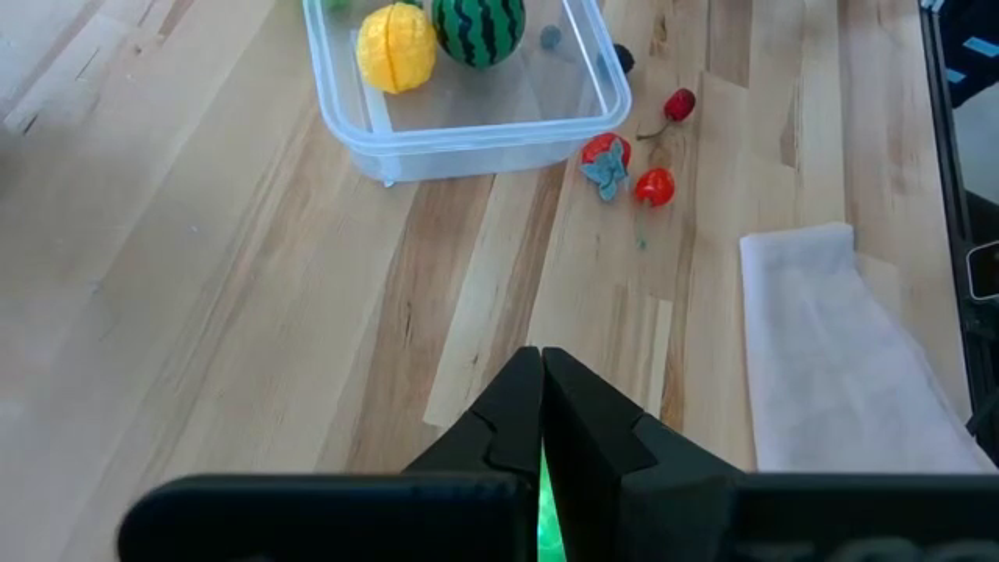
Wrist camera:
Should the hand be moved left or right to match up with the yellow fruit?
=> left
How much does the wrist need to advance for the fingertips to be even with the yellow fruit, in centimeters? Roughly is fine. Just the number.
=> 24
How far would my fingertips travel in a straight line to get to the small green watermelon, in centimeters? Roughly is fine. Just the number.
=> 26
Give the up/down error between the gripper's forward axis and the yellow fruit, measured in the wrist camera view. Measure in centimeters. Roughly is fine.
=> up: 9
